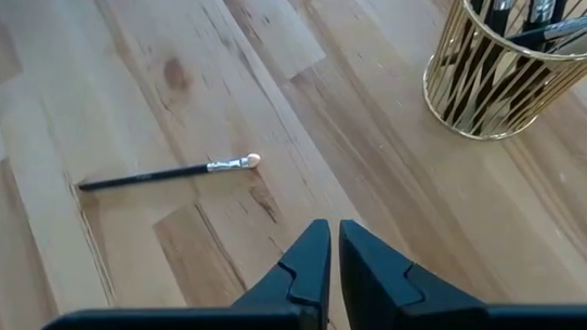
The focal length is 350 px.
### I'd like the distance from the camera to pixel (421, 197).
approx. 22.4cm

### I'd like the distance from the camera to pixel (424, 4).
approx. 25.9cm

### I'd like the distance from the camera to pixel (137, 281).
approx. 24.6cm

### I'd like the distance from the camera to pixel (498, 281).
approx. 20.3cm

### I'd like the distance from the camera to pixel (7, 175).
approx. 29.1cm

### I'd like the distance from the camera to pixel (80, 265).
approx. 25.8cm

